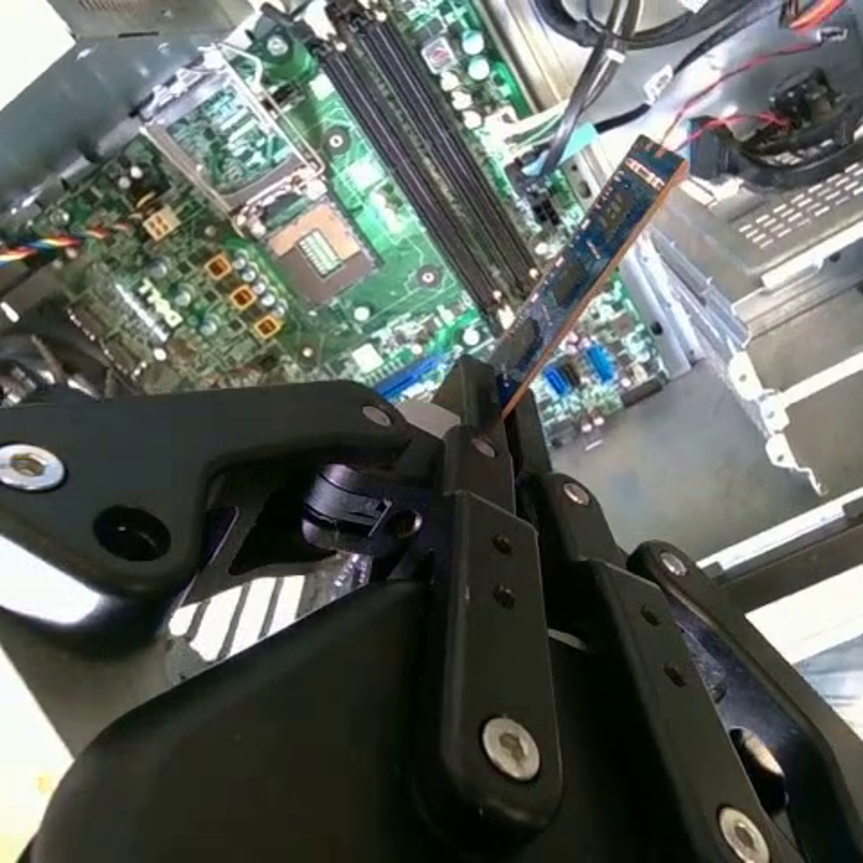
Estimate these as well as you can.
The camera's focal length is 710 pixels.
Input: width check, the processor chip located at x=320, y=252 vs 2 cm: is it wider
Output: yes
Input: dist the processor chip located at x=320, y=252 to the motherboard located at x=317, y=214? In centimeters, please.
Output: 1.9 cm
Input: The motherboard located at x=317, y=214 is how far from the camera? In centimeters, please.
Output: 33.6 cm
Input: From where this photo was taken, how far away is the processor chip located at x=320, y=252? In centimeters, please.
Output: 34.7 cm
